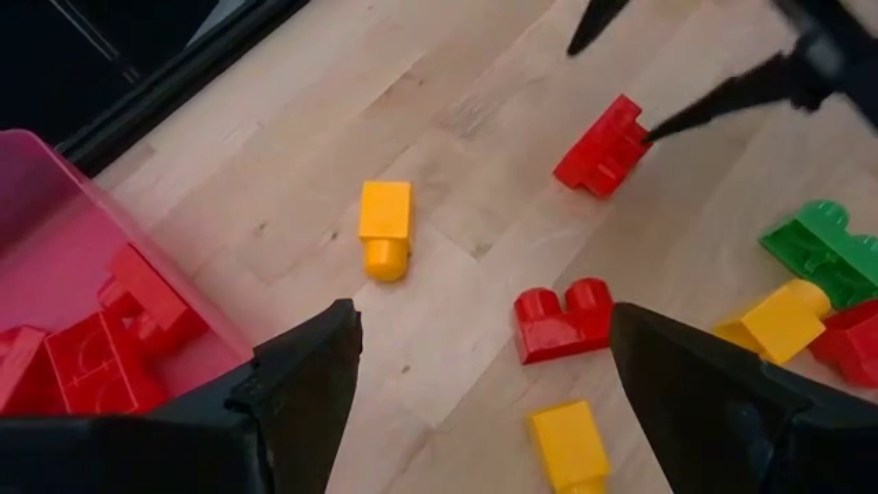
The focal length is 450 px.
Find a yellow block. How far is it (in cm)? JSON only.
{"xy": [565, 432], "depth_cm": 23.6}
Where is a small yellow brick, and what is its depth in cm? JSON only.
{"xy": [778, 327], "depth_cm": 25.0}
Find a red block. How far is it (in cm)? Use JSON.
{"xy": [596, 166], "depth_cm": 29.6}
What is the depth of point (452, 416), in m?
0.268
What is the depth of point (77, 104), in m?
1.244
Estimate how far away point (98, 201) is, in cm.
25.6
